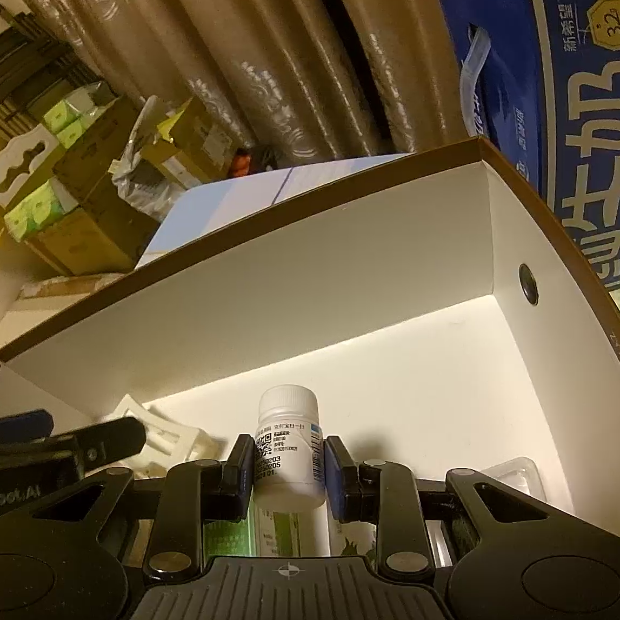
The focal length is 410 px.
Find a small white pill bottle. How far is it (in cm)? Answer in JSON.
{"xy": [287, 471], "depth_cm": 12.1}
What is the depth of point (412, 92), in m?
1.010
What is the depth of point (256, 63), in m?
1.122
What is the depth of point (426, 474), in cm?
20.0
